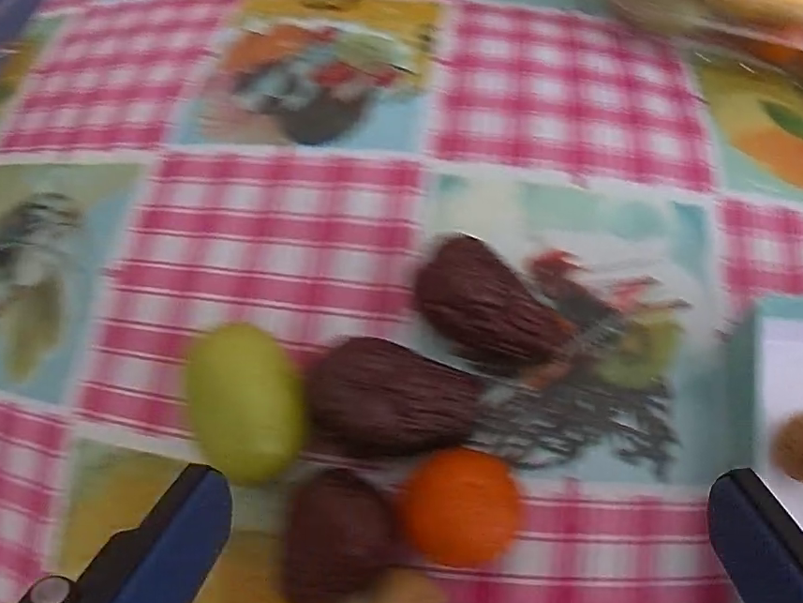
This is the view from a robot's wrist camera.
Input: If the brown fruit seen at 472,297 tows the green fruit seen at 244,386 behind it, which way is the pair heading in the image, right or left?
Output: right
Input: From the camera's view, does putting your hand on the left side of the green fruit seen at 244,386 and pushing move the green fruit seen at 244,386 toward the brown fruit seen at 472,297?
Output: yes
